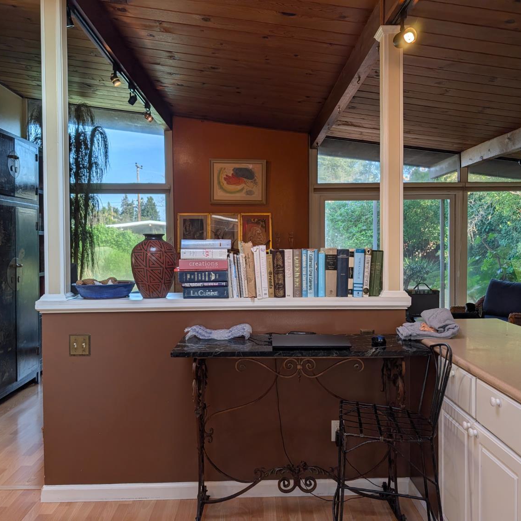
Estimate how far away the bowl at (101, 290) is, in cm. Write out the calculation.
Edges: (74, 288), (134, 284)
Real size: about 33.3 cm
Size in the image = sqrt((134 - 74)^2 + (288 - 284)^2) = 60 px
Focal length: about 480 px
Distance = focal length * real size / size in the image = 480 * 33.3 / 60 = 266.4 cm
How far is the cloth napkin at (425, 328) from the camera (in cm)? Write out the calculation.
Edges: (396, 328), (458, 326)
Real size: about 32.2 cm
Size in the image = sqrt((458 - 396)^2 + (328 - 326)^2) = 62 px
Distance = focal length * real size / size in the image = 480 * 32.2 / 62 = 249.3 cm
